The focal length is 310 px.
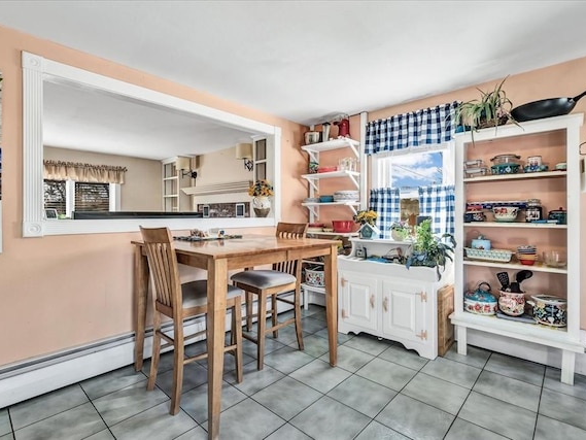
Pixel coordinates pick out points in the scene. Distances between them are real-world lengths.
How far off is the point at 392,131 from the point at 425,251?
1339mm

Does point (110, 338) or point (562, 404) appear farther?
point (110, 338)

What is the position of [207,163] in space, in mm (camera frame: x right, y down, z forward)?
(-1605, -1065, 5797)

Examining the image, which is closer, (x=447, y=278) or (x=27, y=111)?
(x=27, y=111)

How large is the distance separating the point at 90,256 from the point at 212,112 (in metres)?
1.61

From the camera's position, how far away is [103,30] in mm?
1906

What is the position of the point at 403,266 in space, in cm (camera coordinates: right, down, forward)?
(92, 39, 256)

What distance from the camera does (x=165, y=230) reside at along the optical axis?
1.69 meters

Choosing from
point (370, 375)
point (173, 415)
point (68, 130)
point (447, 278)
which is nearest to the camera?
point (173, 415)

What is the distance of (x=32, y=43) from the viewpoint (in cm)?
196

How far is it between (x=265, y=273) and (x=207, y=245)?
613 mm

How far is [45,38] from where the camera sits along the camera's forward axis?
1.99 meters

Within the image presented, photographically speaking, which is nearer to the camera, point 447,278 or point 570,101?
point 570,101

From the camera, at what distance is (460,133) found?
7.96 ft

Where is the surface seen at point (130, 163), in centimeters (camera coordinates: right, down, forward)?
(-323, -113, 614)

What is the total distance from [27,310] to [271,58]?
2.34 meters

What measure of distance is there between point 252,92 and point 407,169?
1.74m

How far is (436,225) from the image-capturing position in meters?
2.92

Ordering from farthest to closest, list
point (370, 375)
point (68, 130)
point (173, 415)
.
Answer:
point (68, 130) → point (370, 375) → point (173, 415)

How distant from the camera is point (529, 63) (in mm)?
2303

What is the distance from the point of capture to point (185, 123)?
396 centimetres

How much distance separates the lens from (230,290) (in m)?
2.00

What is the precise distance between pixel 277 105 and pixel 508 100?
201cm
